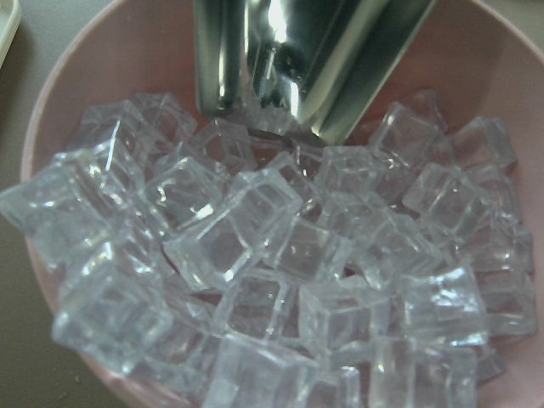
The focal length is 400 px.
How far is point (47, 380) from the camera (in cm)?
18.9
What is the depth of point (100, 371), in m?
0.100
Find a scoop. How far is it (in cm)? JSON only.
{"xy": [331, 47], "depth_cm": 14.7}
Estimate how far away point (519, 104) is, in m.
0.183
